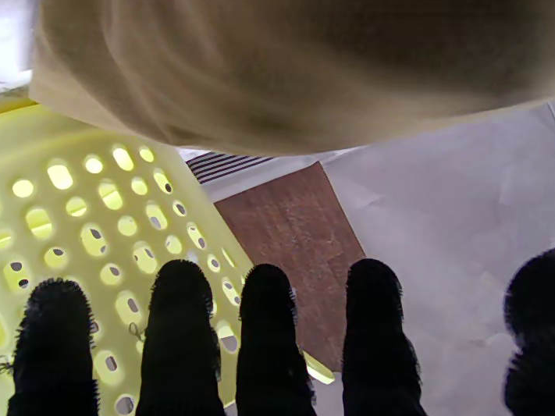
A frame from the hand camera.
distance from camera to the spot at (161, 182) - 23.0 cm
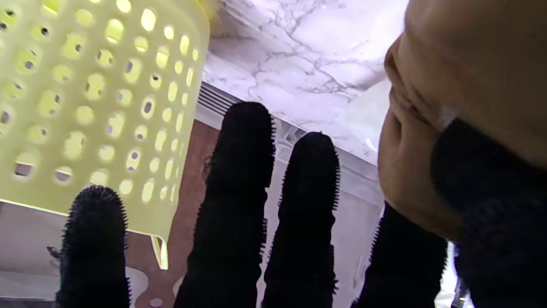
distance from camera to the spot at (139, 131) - 22.3 cm
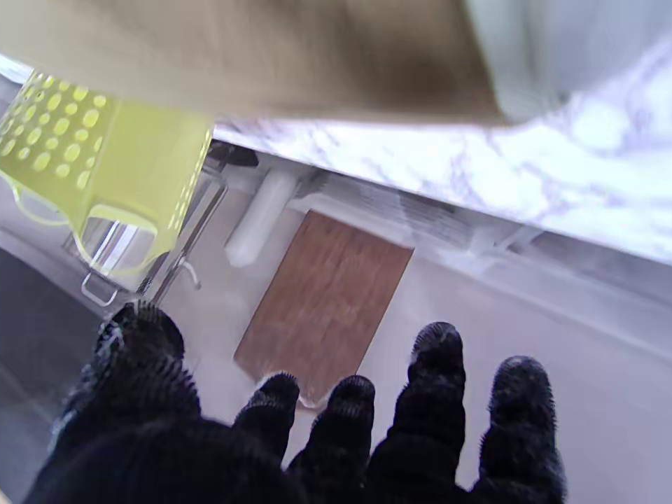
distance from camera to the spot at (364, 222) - 52.7 cm
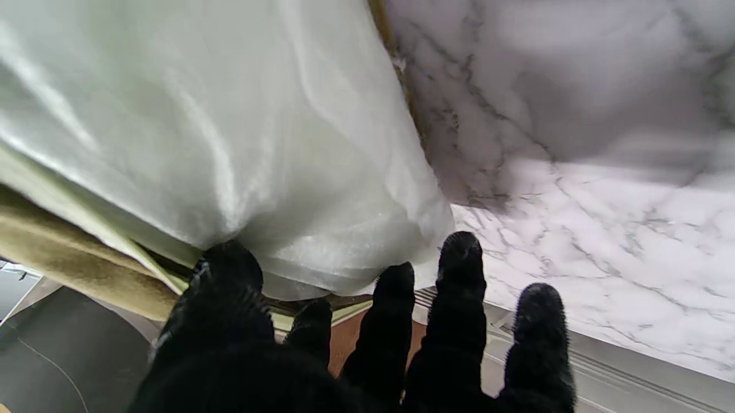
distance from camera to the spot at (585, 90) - 11.8 cm
